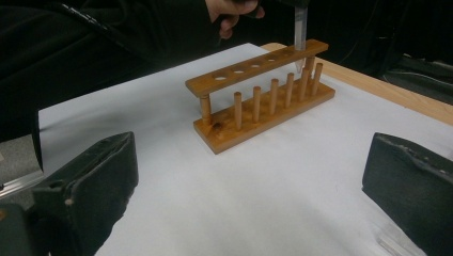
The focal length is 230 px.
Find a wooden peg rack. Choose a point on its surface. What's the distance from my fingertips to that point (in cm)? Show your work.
Where the fingertips would meet: at (244, 141), depth ≈ 11.2 cm
Wooden peg rack: at (227, 127), depth ≈ 33.6 cm
Ahead = object depth − fingertip depth = 33.6 − 11.2 = 22.4 cm
Right of the fingertips ≈ -0.7 cm
Down from the fingertips ≈ -0.7 cm
Total distance = √(ahead² + right² + down²) = √(22.4² + (-0.7)² + (-0.7)²) = 22.4 cm
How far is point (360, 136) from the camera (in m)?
0.327
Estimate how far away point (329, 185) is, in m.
0.268
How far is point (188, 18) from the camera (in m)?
0.283
